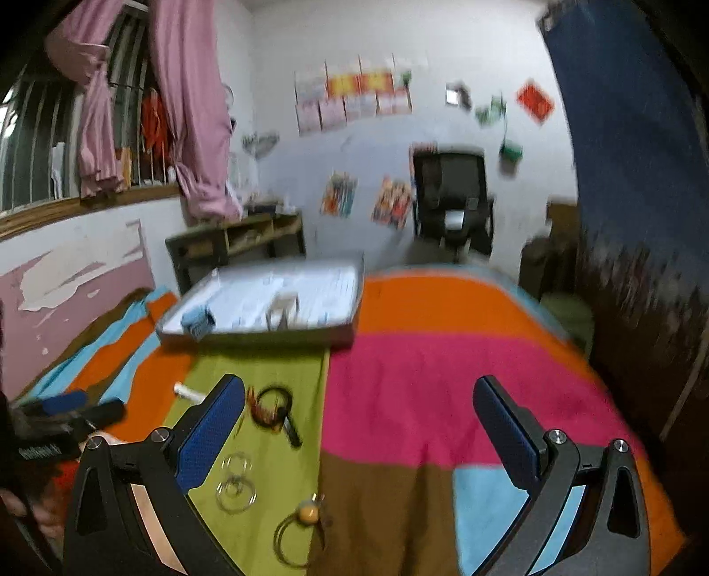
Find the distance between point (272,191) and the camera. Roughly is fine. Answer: It's about 215 cm away.
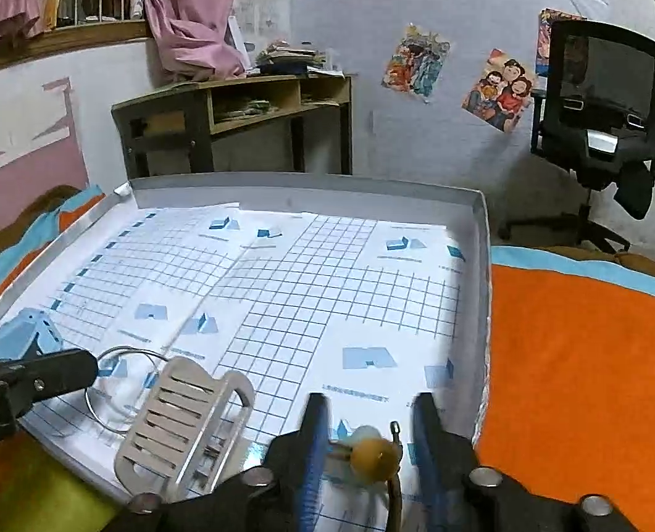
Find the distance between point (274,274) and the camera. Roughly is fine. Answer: It's about 24 cm away.
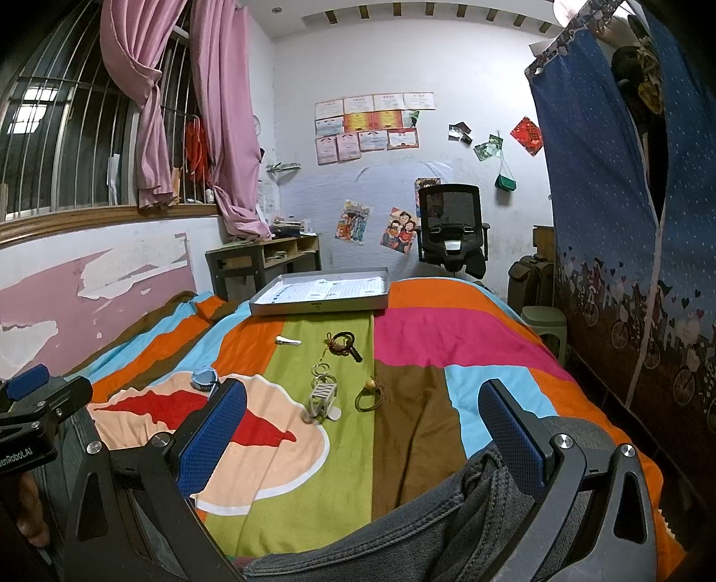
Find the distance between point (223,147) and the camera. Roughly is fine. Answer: It's about 146 cm away.
